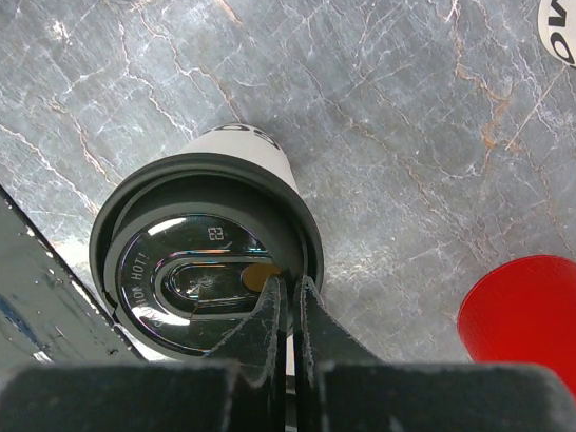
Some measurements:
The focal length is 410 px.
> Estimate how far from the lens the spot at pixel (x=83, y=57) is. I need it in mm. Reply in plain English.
The distance between the lens and the spot at pixel (x=83, y=57) is 237 mm.
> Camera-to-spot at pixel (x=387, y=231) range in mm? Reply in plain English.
The photo places the spot at pixel (x=387, y=231) at a depth of 286 mm.
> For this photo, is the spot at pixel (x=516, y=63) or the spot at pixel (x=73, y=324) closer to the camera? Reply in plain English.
Checking the spot at pixel (x=516, y=63) against the spot at pixel (x=73, y=324), the one with less depth is the spot at pixel (x=516, y=63).
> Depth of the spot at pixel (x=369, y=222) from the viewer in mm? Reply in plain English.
The distance from the camera to the spot at pixel (x=369, y=222) is 283 mm.
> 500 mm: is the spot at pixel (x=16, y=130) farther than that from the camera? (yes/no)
no
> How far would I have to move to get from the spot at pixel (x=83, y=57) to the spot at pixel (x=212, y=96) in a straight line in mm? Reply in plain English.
Straight-line distance, the spot at pixel (x=83, y=57) to the spot at pixel (x=212, y=96): 74 mm.
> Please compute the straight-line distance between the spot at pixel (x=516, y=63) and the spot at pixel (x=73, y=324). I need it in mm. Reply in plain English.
The Euclidean distance from the spot at pixel (x=516, y=63) to the spot at pixel (x=73, y=324) measures 354 mm.
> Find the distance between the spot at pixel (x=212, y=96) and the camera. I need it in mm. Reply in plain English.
In camera coordinates, the spot at pixel (x=212, y=96) has a depth of 246 mm.
